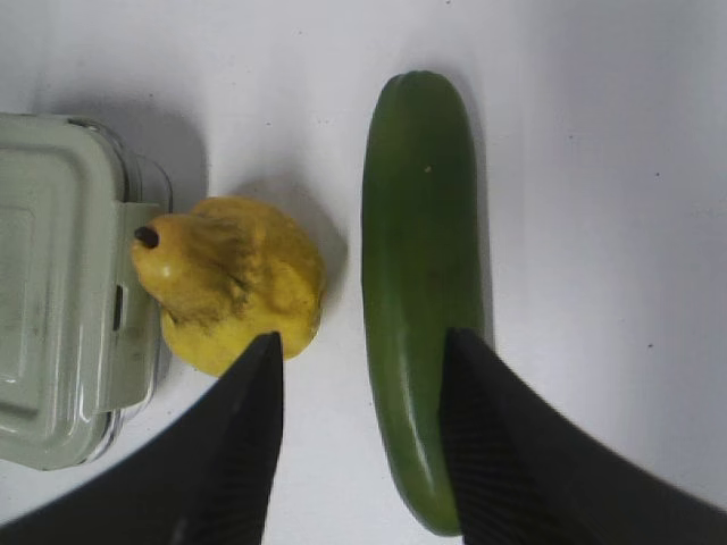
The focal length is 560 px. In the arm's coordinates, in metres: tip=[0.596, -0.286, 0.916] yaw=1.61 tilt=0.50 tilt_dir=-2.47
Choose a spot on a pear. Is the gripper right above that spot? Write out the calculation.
Pear: at (232, 284)
Spot straight below the gripper: (426, 315)
Offset right in the image ≈ -0.066 m
Offset up in the image ≈ 0.012 m
Image right, in the arm's axes = (cos(yaw), sin(yaw)) = (cos(1.61), sin(1.61)) = (-0.039, 0.999)
Image up, in the arm's axes = (-sin(yaw), cos(yaw)) = (-0.999, -0.039)
Move = offset right · image right + offset up · image up = -0.066 · (-0.039, 0.999) + 0.012 · (-0.999, -0.039) = (-0.009, -0.066) m
Target = tip + move = (0.596, -0.286) + (-0.009, -0.066) = (0.587, -0.352) m
Length of the move = √((-0.009)² + (-0.066)²) = 0.067 m
Lined up (within 0.02 m)? 0.067 ≥ 0.02, so no
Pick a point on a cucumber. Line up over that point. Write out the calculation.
Cucumber: at (418, 284)
Spot straight below the gripper: (426, 315)
Offset right in the image ≈ -0.003 m
Offset up in the image ≈ 0.011 m
Image right, in the arm's axes = (cos(yaw), sin(yaw)) = (cos(1.61), sin(1.61)) = (-0.039, 0.999)
Image up, in the arm's axes = (-sin(yaw), cos(yaw)) = (-0.999, -0.039)
Move = offset right · image right + offset up · image up = -0.003 · (-0.039, 0.999) + 0.011 · (-0.999, -0.039) = (-0.011, -0.003) m
Target = tip + move = (0.596, -0.286) + (-0.011, -0.003) = (0.585, -0.289) m
Length of the move = √((-0.011)² + (-0.003)²) = 0.011 m
Already lined up (within 0.02 m)? 0.011 < 0.02, so yes
